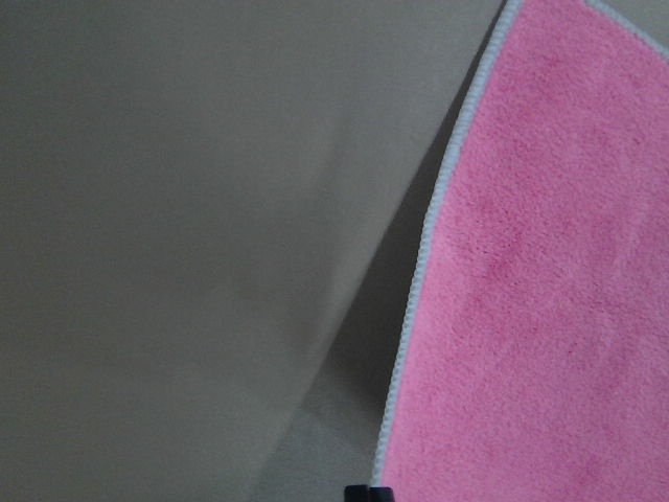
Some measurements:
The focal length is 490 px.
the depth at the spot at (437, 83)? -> around 20.9 centimeters
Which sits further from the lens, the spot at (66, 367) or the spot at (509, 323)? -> the spot at (509, 323)
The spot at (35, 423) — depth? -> around 18.1 centimeters
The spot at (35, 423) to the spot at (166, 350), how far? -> around 5.4 centimeters
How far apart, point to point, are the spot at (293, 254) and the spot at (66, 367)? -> around 9.6 centimeters
